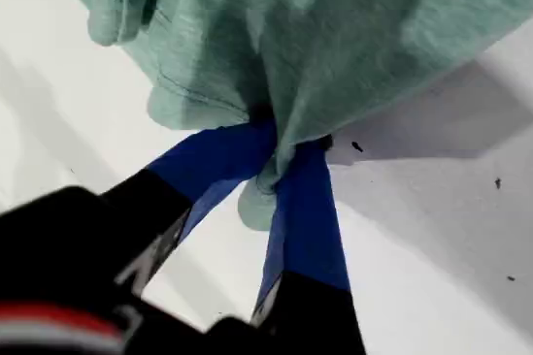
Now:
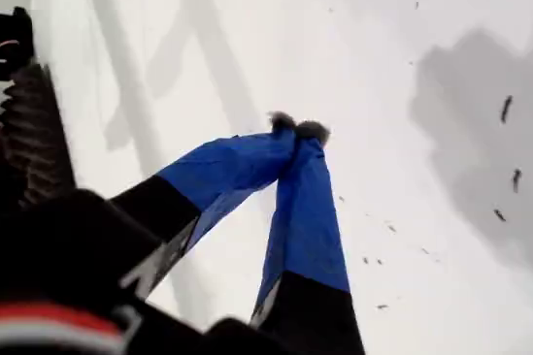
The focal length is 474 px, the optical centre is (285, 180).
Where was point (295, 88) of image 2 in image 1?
[250, 254]
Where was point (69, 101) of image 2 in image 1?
out of view
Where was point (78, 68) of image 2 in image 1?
out of view
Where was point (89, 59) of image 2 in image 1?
out of view
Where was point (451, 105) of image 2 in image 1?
[508, 299]
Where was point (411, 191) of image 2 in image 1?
out of view
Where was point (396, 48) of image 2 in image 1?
[390, 220]
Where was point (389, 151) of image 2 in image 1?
[424, 343]
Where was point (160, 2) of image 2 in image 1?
[9, 138]
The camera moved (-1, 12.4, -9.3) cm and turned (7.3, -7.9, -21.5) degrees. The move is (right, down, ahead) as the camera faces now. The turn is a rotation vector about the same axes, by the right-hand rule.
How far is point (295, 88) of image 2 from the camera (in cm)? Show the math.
In image 1: (250, 254)
Lens distortion: small
With the camera's turn undone = (250, 254) rotated by (-7.3, 7.9, 21.5) degrees = (277, 309)
Parallax in y = 309 − 88 = 221 px
Pixels from centre = 309 − 180 = 129 px
Depth = (focal length × move down − pixels from centre × move ahead) / parallax = (474 × 12.4 − 129 × (-9.3)) / 221 = (5877.6 − (-1199.7)) / 221 = 7077.3 / 221 = 32.0 cm
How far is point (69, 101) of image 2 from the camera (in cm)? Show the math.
In image 1: out of view, so can't triangulate
Estimated depth ≈ 71.1 cm
